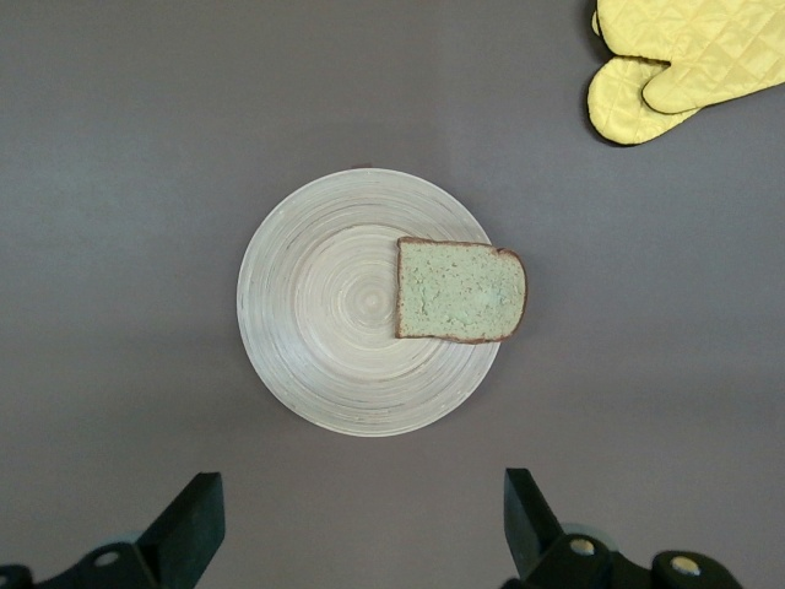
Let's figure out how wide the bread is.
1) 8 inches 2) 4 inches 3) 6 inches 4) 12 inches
3)
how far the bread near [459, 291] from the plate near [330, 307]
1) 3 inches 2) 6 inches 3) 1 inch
2)
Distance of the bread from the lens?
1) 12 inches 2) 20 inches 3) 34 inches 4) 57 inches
2)
